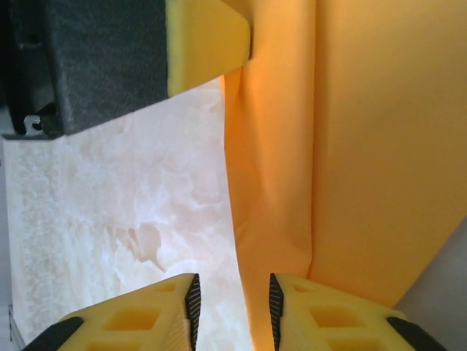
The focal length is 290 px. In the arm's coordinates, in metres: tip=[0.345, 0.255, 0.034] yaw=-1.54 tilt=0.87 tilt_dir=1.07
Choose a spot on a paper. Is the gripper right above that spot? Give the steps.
Paper: pixel (350, 146)
Where the gripper would land: (274, 270)
Gap right in the image ≈ 0.026 m
Gap up in the image ≈ 0.045 m
Image right, in the arm's axes = (cos(yaw), sin(yaw)) = (cos(-1.54), sin(-1.54)) = (0.031, -1.000)
Image up, in the arm's axes = (-sin(yaw), cos(yaw)) = (1.000, 0.031)
Move = gap right · image right + gap up · image up = 0.026 · (0.031, -1.000) + 0.045 · (1.000, 0.031) = (0.046, -0.025) m
New position = tip + move = (0.345, 0.255) + (0.046, -0.025) = (0.391, 0.230) m
Length of the move = √(0.046² + (-0.025)²) = 0.052 m
Lined up (within 0.02 m)? 0.052 ≥ 0.02, so no
